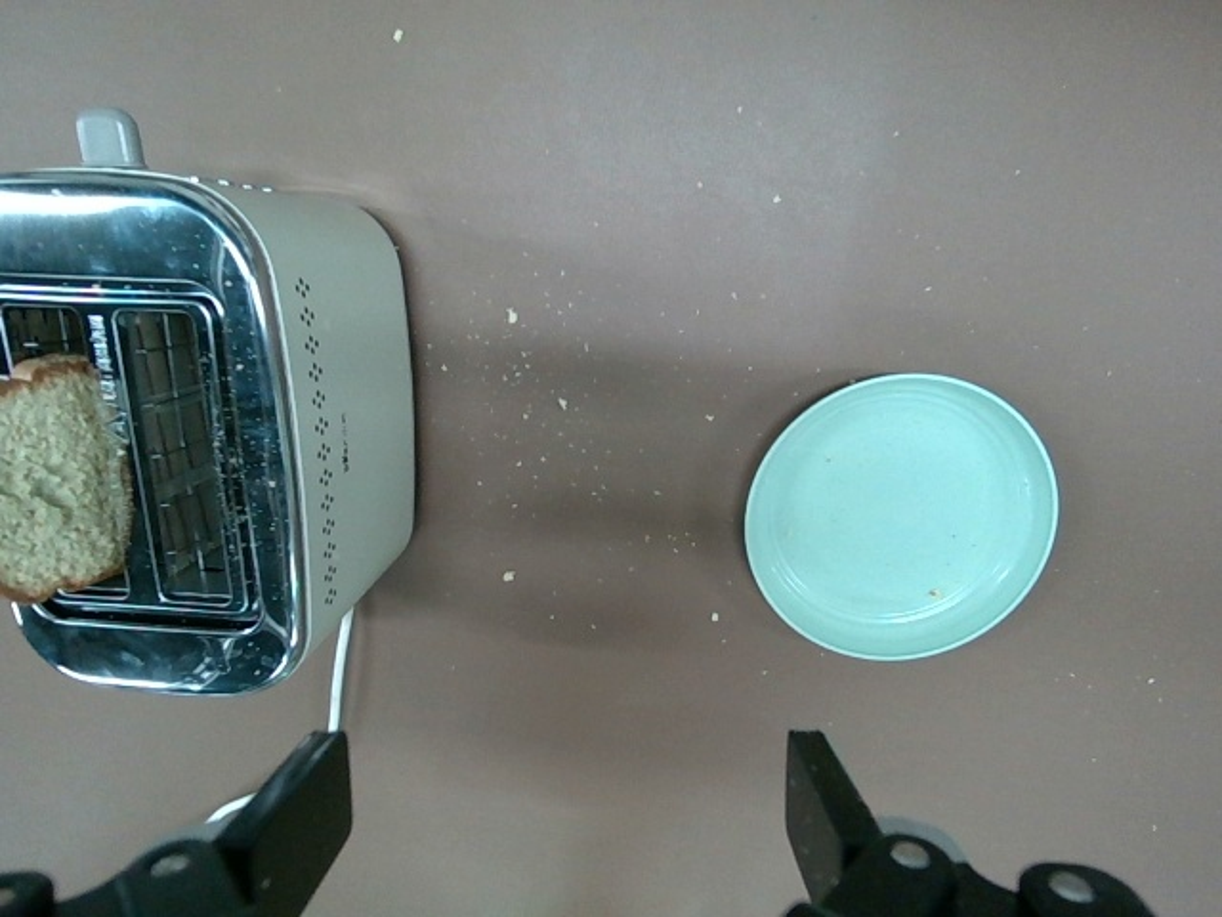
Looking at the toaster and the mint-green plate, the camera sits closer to the toaster.
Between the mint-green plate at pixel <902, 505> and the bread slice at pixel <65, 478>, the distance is forty-seven centimetres.
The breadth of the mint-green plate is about twenty centimetres.
